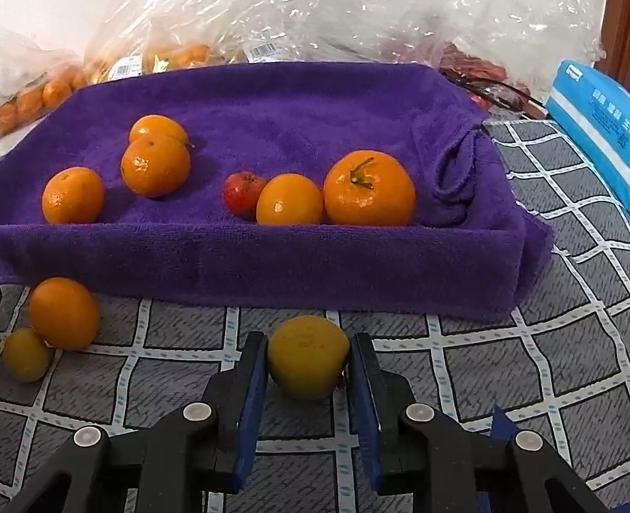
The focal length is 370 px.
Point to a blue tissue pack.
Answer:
[626,143]

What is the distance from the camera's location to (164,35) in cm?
31.7

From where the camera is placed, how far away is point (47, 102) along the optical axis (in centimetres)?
33.0

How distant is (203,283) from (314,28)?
0.838ft

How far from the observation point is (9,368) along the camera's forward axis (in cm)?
11.4

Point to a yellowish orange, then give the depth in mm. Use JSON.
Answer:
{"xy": [307, 356], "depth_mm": 105}

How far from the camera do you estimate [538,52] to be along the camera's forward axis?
12.12 inches

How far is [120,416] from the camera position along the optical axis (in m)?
0.117

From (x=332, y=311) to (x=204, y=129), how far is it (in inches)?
7.22

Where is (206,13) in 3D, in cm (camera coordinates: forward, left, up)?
(31.2, 11.4, 25.6)

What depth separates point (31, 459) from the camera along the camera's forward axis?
95mm

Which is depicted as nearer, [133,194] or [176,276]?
[176,276]

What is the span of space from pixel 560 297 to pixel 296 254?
125 mm

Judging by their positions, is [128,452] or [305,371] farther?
[305,371]

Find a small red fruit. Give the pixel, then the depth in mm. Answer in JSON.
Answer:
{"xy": [244, 192], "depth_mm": 176}

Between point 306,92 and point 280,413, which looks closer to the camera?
point 280,413

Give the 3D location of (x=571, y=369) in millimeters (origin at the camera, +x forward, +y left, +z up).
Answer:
(120, -107, -47)

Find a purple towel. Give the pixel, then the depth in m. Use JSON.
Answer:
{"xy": [301, 114], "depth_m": 0.268}

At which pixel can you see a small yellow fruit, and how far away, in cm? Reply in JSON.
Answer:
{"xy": [26, 355], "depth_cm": 11.6}

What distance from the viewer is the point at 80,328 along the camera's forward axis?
128mm

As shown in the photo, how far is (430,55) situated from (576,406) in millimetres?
292

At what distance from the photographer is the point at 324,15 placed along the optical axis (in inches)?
10.60
